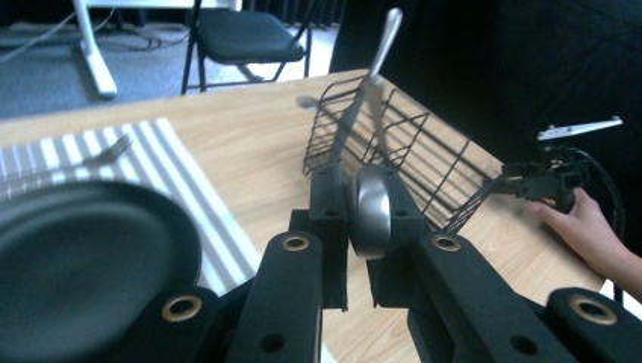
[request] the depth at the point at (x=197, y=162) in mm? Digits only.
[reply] 441
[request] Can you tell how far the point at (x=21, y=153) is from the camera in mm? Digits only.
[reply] 387
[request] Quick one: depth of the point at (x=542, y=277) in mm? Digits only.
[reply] 433
